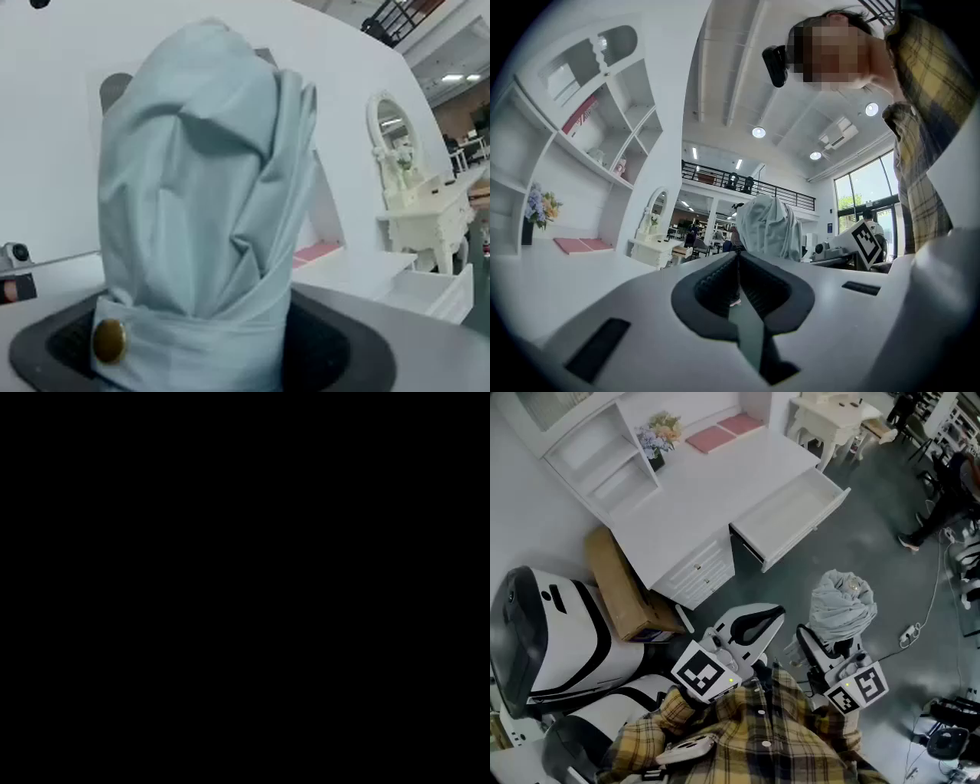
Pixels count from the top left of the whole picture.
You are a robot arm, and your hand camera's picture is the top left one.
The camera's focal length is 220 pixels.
Prompt: From this vantage point, how far off is the umbrella at (202, 213)? No need to be exact. Use a full sentence.
Response: Along the camera's viewing axis, the umbrella at (202, 213) is 7 cm out.

Prompt: Guess how far the spot at pixel (264, 29) is from the lens. No need to be exact. Use a full sentence.
Response: The depth of the spot at pixel (264, 29) is 137 cm.

Prompt: Find the real distance, not the image one, between the spot at pixel (377, 189) and the spot at pixel (75, 110). No need to be exact. Use a full sentence.
Response: Between the spot at pixel (377, 189) and the spot at pixel (75, 110), the distance is 188 cm.

Prompt: Please report the distance between the lens and the spot at pixel (321, 98). No need to be exact. Use a full sentence.
Response: From the viewpoint of this photo, the spot at pixel (321, 98) is 142 cm away.

Prompt: When you look at this picture and think about how far things are from the camera, which would you say is nearer, the spot at pixel (75, 110) or the spot at pixel (267, 287)? Use a full sentence.
Response: Of the spot at pixel (75, 110) and the spot at pixel (267, 287), the camera is closer to the spot at pixel (267, 287).

Prompt: Kindly provide the distance between the spot at pixel (267, 287) and the umbrella at (202, 213). No need to be exact. Use a full sentence.
Response: The distance from the spot at pixel (267, 287) to the umbrella at (202, 213) is 4 cm.

